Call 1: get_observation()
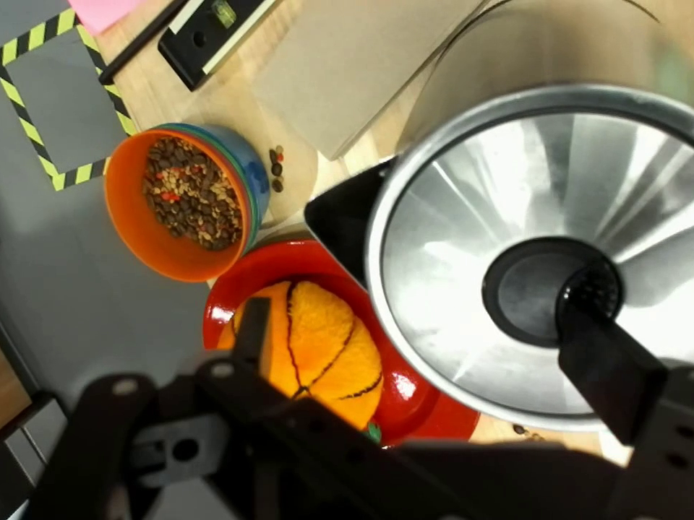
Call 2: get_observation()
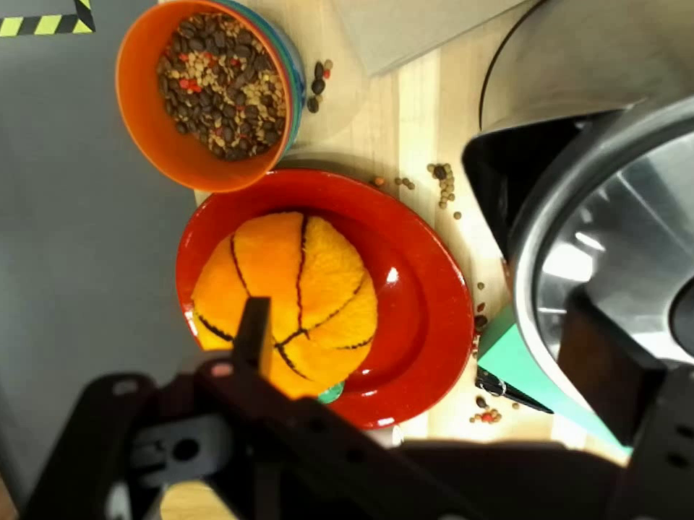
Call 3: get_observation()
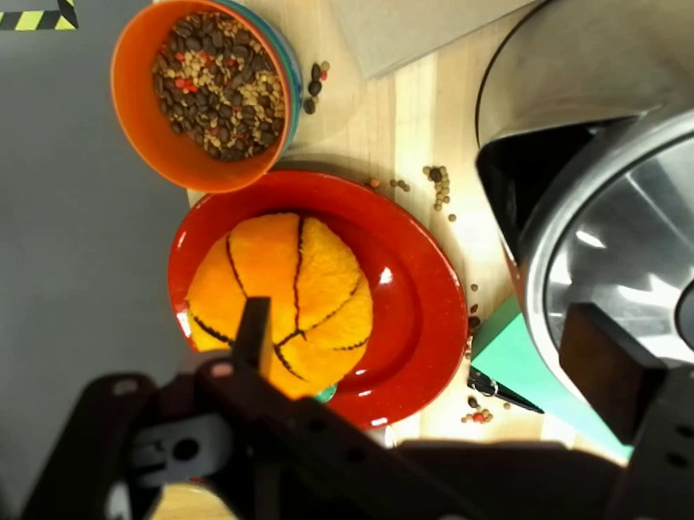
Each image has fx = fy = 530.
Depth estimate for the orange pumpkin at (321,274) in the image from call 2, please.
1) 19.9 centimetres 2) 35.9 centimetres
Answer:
2
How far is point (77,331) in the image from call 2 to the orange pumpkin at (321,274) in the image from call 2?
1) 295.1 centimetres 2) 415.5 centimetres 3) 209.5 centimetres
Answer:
3
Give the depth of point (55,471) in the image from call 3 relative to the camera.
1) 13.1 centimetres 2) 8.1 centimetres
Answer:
2
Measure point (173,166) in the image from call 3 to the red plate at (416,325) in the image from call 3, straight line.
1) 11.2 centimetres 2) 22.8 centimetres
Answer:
2
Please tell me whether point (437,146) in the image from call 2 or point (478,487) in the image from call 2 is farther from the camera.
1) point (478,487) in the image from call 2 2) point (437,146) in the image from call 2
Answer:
2
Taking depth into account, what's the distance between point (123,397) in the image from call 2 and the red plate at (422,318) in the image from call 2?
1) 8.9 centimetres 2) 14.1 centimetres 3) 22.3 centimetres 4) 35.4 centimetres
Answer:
4
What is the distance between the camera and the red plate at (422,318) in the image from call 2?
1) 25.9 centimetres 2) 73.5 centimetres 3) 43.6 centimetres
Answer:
3
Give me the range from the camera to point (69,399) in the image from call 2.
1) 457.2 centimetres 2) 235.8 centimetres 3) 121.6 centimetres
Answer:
2
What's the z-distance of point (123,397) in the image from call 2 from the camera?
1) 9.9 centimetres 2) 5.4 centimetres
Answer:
1
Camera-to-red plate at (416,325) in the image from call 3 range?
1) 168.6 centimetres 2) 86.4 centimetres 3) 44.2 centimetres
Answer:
3
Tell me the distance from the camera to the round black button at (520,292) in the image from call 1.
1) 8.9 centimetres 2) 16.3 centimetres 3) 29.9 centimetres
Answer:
2
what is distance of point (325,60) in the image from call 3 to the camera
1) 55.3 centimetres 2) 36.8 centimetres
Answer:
2
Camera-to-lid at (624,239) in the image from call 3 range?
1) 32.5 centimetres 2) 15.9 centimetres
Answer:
2
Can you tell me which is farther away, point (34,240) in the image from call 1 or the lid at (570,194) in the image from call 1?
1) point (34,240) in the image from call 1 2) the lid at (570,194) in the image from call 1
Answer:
1
